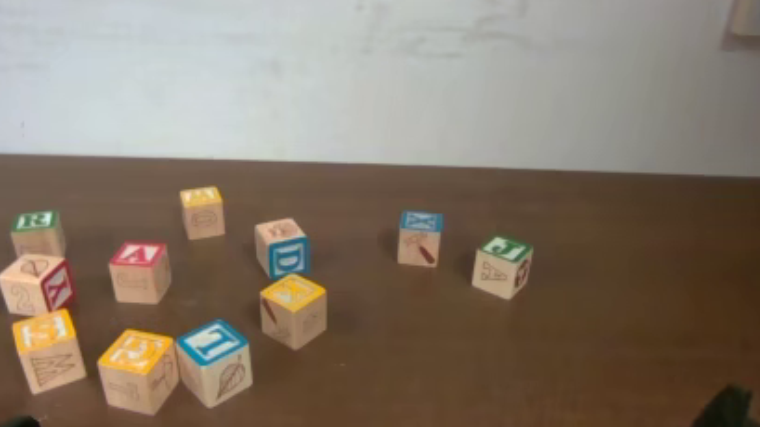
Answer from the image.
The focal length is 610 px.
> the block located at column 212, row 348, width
I'd say 4.2 cm.
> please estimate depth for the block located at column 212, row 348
About 33.1 cm.
